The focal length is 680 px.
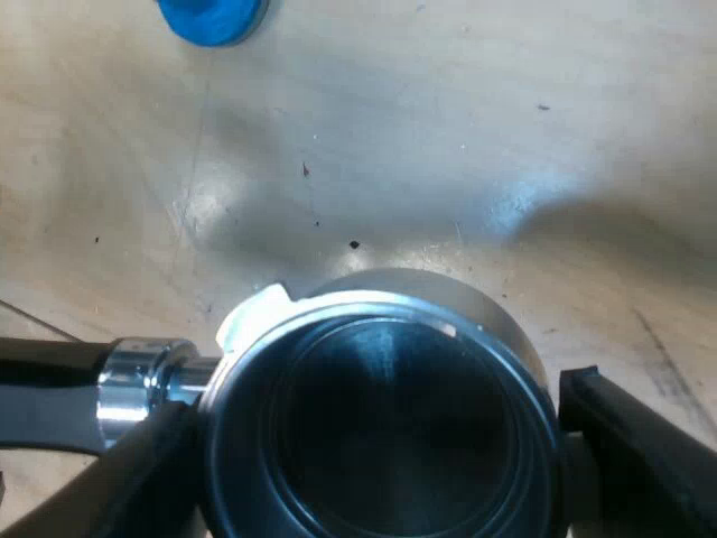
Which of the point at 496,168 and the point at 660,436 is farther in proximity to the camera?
the point at 496,168

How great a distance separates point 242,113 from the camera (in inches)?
11.99

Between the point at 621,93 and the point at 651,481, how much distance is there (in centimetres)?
19.8

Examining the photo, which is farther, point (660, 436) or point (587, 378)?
point (587, 378)

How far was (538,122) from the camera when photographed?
0.852 ft

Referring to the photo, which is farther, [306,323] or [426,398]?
[426,398]

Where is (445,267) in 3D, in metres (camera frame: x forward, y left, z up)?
(0.281, -0.032, 0.006)

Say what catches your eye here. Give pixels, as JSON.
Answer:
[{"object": "blue tamper", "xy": [211, 17]}]

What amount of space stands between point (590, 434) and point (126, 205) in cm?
28.4

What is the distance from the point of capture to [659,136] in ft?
0.806

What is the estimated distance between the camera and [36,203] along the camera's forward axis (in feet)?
1.162

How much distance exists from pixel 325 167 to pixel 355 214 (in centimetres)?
2.4

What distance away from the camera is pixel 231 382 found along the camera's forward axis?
0.356 ft

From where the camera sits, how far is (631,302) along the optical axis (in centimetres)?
25.7

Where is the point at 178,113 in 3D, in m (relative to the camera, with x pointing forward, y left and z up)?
(0.316, 0.087, 0.077)

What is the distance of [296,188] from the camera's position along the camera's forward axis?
300 millimetres

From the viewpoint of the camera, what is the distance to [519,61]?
0.259 meters

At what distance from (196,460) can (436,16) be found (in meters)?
0.214
